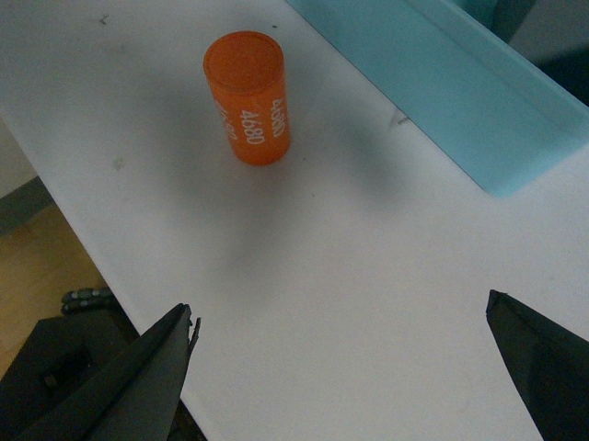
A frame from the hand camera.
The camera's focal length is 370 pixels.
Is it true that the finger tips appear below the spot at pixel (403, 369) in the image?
No.

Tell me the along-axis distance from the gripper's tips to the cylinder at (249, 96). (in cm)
13.4 cm.

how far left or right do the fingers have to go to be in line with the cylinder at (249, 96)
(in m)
0.033 m to the left.

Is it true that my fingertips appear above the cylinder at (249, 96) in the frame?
No.

